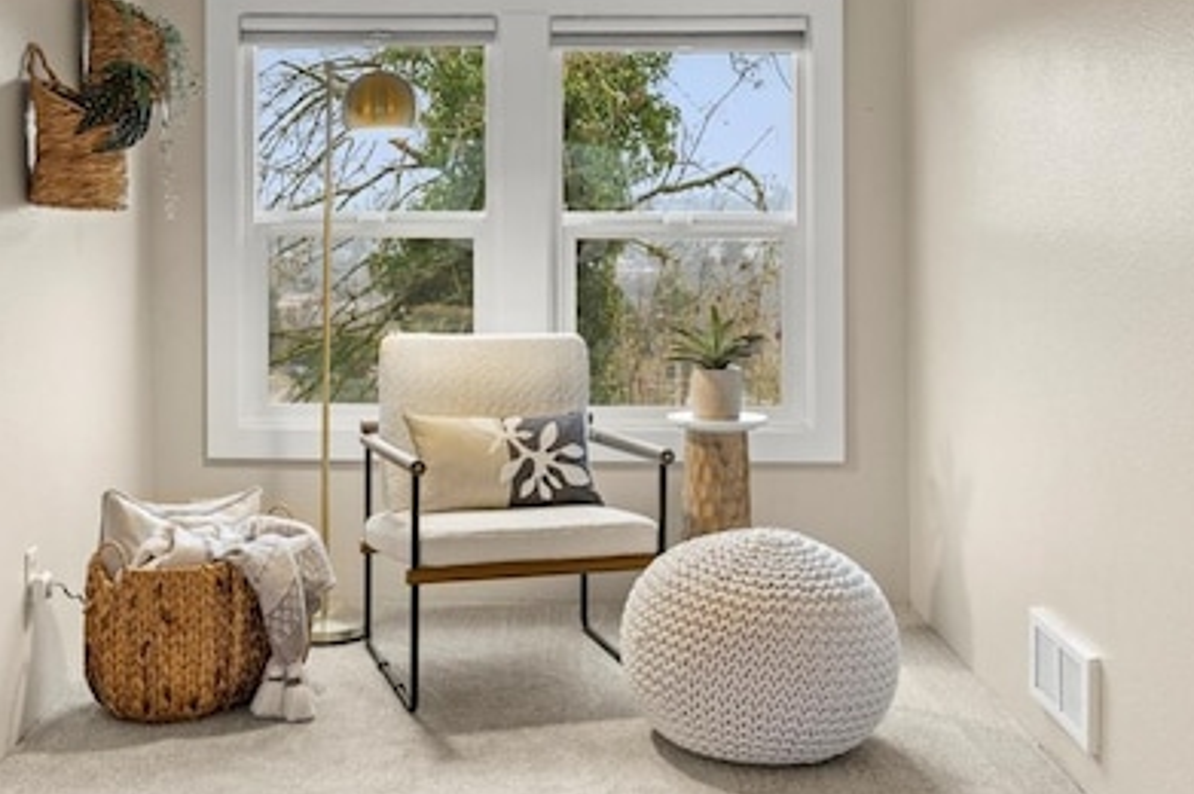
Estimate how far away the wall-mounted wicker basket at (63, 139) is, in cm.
330.1
